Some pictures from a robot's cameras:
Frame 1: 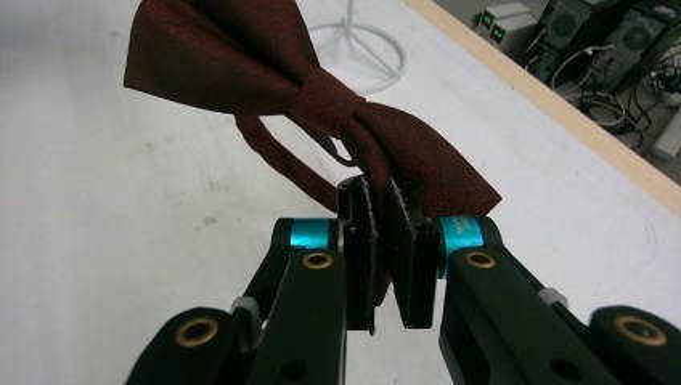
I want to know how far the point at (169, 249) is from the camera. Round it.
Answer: around 24 cm
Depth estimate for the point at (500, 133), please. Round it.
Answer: around 34 cm
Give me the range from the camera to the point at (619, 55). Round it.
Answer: around 132 cm
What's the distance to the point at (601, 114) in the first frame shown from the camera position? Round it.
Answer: around 138 cm
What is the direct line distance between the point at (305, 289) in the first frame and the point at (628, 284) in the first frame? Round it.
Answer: around 29 cm
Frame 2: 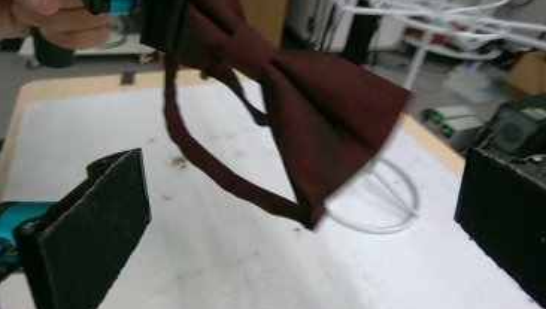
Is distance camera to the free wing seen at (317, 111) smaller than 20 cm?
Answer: yes
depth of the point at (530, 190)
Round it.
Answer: around 7 cm
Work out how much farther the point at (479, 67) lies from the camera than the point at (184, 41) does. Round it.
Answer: around 246 cm
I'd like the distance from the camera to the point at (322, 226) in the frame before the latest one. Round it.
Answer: around 9 cm
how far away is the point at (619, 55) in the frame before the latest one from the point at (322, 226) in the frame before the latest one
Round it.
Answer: around 171 cm
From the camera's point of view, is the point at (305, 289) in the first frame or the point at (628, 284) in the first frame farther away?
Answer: the point at (628, 284) in the first frame
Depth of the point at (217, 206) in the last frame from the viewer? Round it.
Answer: around 33 cm
